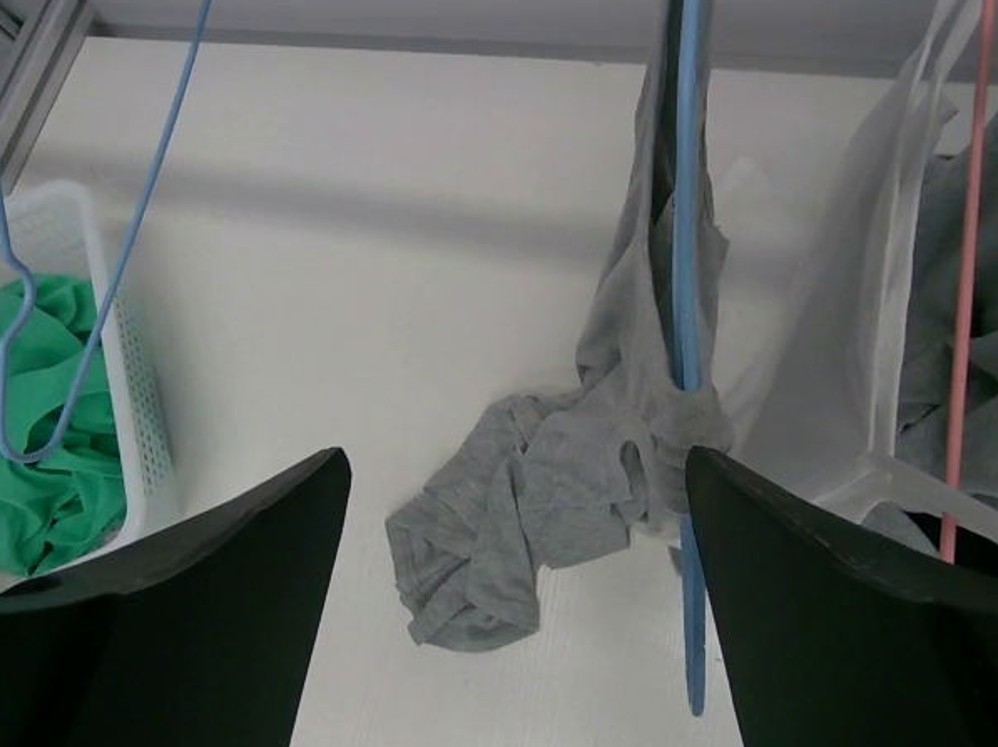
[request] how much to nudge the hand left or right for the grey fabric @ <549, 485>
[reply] 0.022 metres right
